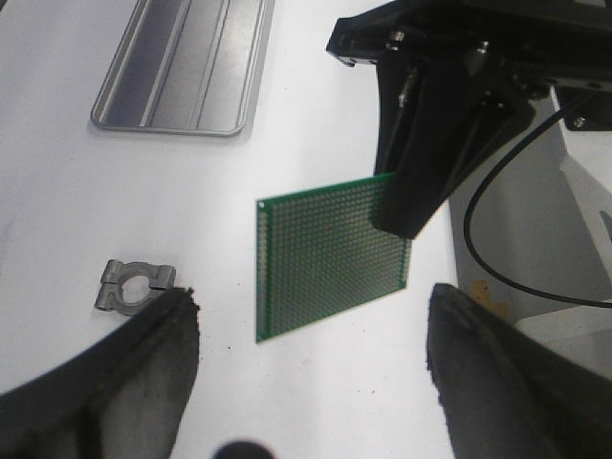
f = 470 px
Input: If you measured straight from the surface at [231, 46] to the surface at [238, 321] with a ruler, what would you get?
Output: 29.9 centimetres
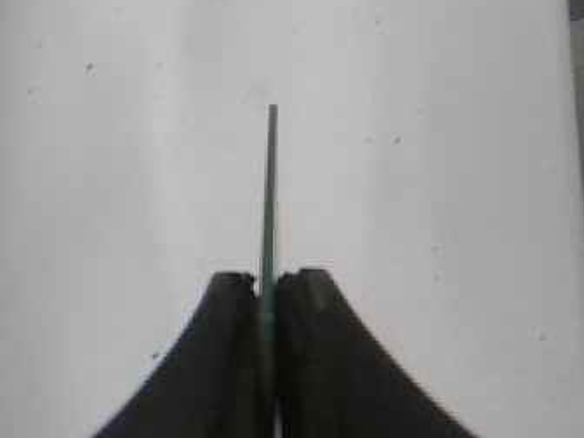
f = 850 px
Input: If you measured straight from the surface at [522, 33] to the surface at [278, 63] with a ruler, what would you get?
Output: 8.6 centimetres
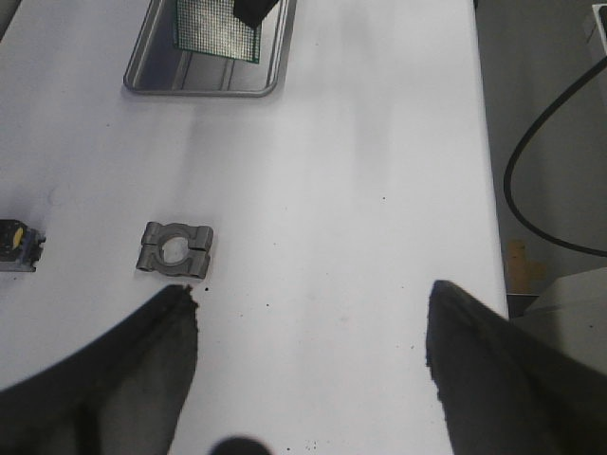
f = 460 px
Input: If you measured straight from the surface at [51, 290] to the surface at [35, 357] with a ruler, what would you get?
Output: 5.0 centimetres
